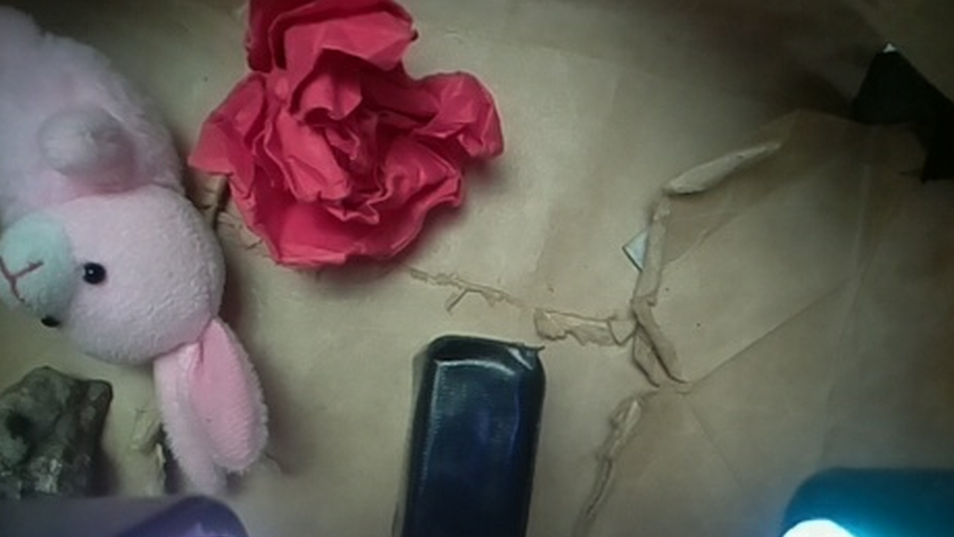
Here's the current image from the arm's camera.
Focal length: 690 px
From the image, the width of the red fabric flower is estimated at 5.0 cm.
